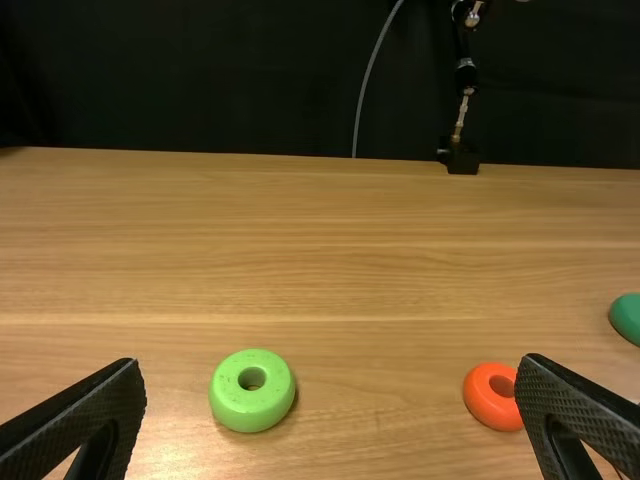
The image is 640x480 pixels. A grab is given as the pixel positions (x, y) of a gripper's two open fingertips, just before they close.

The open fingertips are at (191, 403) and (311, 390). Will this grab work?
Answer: Yes

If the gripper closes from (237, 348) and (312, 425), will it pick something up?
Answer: Yes

